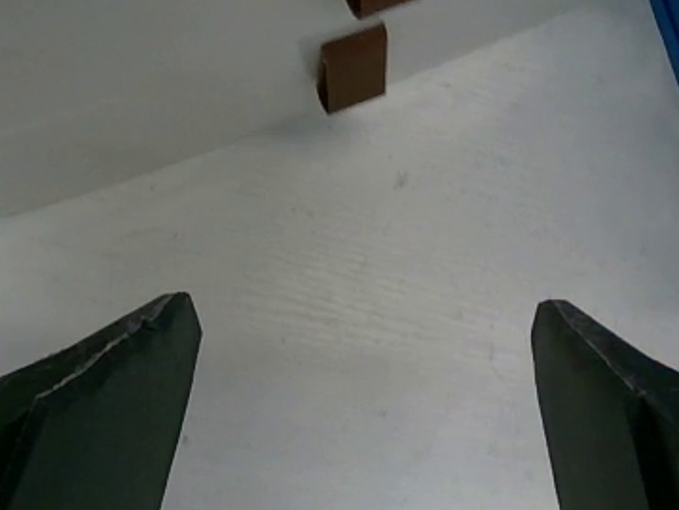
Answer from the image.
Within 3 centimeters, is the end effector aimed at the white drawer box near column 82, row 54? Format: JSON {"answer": false}
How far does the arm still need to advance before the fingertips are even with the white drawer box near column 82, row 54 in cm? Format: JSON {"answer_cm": 4.9}
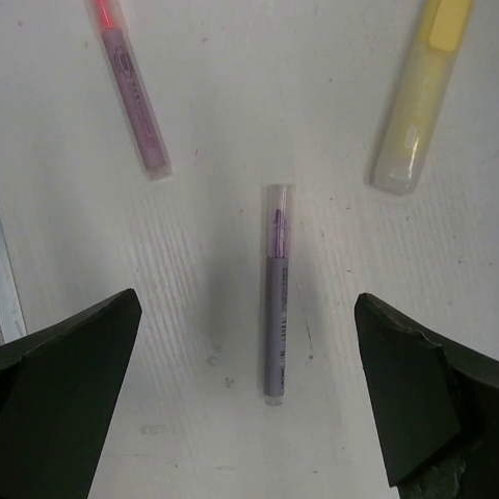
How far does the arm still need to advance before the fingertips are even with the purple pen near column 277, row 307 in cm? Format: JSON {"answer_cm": 3.7}
